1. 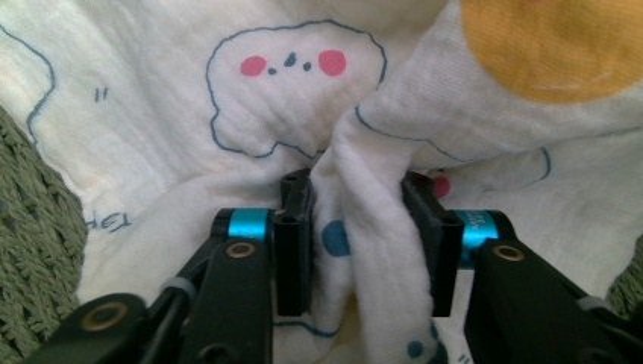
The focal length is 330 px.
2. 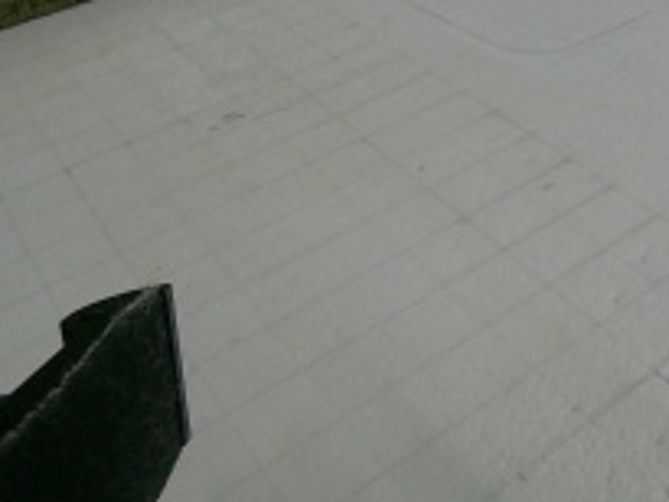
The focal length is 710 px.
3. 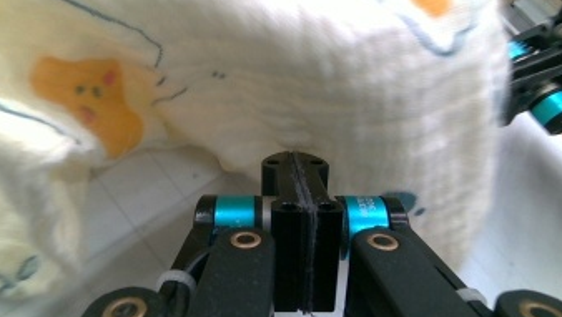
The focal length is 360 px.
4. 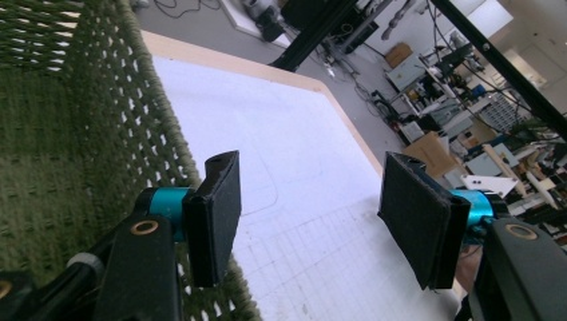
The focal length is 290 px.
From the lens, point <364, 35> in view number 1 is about 9.4 centimetres away.
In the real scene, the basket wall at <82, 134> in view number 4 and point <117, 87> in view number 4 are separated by 7.5 centimetres, point to point.
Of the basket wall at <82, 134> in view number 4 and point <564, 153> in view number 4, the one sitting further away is point <564, 153> in view number 4.
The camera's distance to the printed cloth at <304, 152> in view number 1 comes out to 9.9 centimetres.
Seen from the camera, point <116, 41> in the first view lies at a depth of 9.2 centimetres.
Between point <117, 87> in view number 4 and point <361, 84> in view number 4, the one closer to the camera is point <117, 87> in view number 4.
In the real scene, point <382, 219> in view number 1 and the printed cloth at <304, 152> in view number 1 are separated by 3.3 centimetres, point to point.
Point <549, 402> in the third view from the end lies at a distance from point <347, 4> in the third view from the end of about 24.0 centimetres.
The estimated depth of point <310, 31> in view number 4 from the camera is 139.0 centimetres.
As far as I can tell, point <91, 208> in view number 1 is 9.7 centimetres from the camera.
